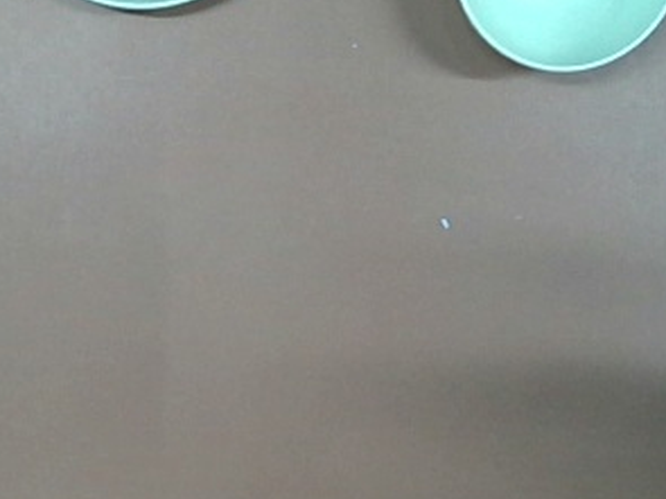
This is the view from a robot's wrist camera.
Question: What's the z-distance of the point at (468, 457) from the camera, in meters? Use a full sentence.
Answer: The point at (468, 457) has a depth from the camera of 0.629 m.

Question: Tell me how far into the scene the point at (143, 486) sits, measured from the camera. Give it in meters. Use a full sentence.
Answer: The point at (143, 486) lies at roughly 0.612 m from the camera.

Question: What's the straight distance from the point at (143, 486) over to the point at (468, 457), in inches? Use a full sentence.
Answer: The segment joining the point at (143, 486) and the point at (468, 457) has a length of 9.1 in.

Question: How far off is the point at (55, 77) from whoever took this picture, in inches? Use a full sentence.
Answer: From where the picture was taken, the point at (55, 77) is about 22.6 in away.

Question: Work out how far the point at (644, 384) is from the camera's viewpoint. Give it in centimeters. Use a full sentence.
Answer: From the lens, the point at (644, 384) is about 63.2 cm away.

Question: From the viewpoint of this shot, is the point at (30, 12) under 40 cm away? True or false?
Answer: false

